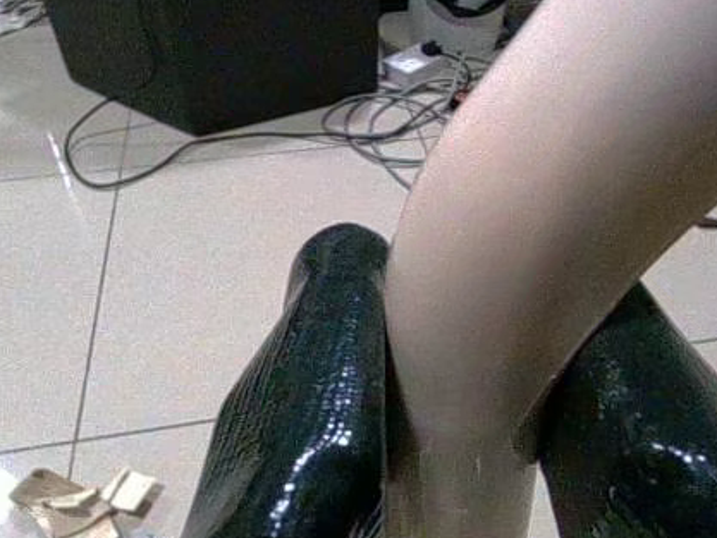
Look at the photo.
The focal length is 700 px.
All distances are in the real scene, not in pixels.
**Please determine how far apart point x=67, y=475 and point x=239, y=136 are.**
639 mm

**Calculate the distance from point x=432, y=183 to point x=454, y=85.**
1311 mm

**Say which is nearer to the lens: point x=454, y=85 or point x=432, y=183.**
Point x=432, y=183

**what depth is point x=67, y=475 at**
795 mm

**So how far away from us is point x=239, y=136 in this picture?**
1230 mm

